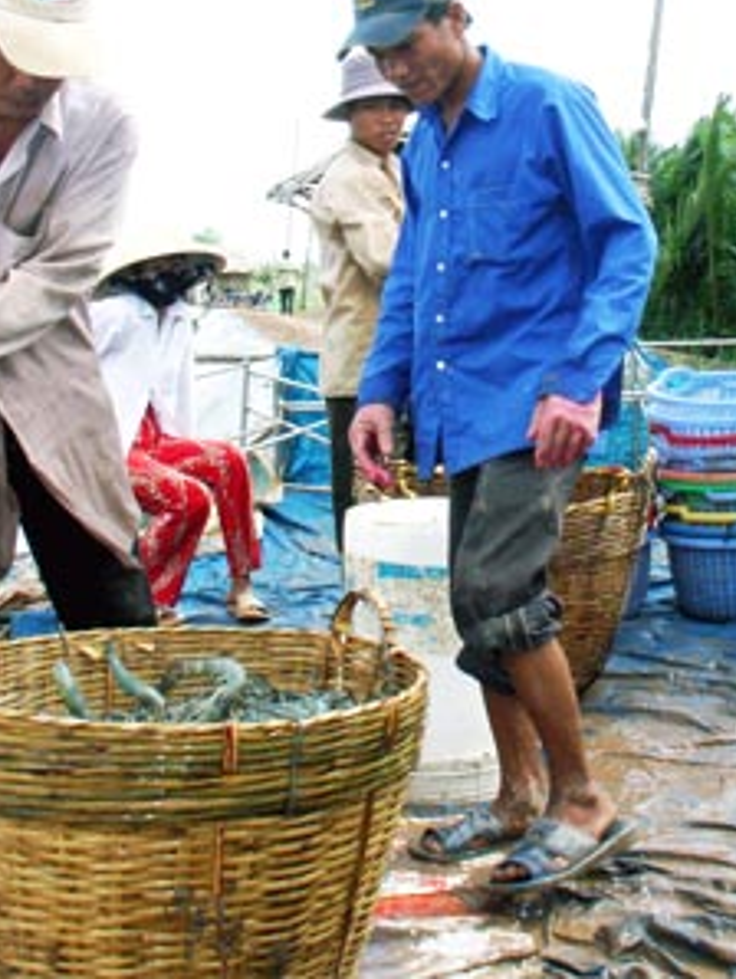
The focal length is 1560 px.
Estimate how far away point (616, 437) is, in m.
6.133
